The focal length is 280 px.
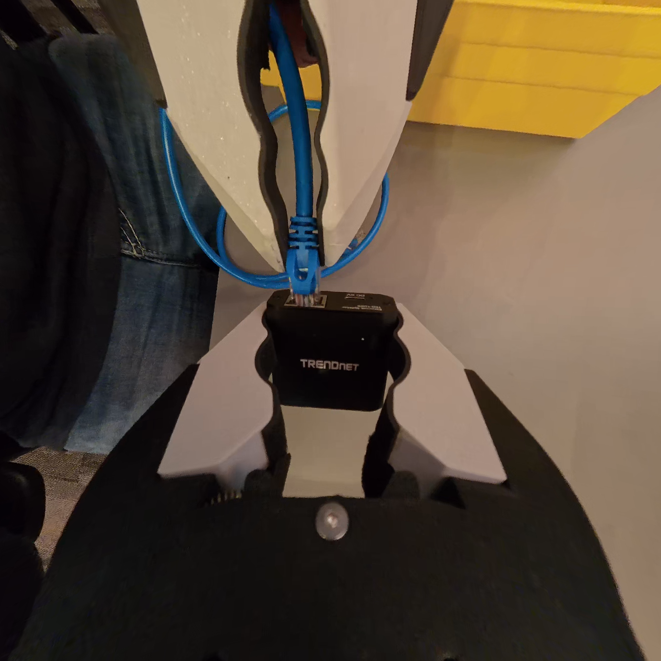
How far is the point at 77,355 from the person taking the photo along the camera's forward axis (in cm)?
27.0

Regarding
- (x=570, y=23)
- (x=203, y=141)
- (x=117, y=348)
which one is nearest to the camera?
(x=203, y=141)

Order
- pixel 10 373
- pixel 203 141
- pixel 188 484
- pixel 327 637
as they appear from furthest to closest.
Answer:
pixel 10 373, pixel 203 141, pixel 188 484, pixel 327 637

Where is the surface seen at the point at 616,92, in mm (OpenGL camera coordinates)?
(198, 165, -191)

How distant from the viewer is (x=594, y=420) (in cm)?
23.7

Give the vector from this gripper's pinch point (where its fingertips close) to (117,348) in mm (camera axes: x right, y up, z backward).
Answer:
(-219, -33, -132)

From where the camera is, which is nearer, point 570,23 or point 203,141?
point 203,141

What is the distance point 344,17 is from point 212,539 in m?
0.11

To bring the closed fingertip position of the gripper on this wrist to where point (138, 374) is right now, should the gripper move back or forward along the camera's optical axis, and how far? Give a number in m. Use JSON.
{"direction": "forward", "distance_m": 0.143}

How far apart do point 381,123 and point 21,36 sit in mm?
592

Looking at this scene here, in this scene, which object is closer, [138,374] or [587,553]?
[587,553]

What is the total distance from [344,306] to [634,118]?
13.31 inches

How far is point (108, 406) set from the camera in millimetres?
292

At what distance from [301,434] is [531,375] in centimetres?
21.1

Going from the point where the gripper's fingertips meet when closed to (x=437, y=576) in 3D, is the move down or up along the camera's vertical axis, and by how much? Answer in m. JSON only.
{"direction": "down", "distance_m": 0.053}

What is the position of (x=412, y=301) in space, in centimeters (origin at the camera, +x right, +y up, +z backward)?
(7.5, 2.6, -25.2)

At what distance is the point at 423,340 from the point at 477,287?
179 millimetres

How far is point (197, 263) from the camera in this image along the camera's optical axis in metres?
0.33

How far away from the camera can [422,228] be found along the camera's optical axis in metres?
0.25

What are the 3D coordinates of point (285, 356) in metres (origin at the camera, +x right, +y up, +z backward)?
(-0.019, -0.011, -0.118)

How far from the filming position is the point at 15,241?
207mm

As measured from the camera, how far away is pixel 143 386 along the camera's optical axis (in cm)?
29.9

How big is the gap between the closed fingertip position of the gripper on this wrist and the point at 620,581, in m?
0.34

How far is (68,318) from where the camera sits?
255mm

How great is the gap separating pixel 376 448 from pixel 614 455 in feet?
0.65

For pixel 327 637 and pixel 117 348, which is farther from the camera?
pixel 117 348

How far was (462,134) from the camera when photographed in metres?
0.25
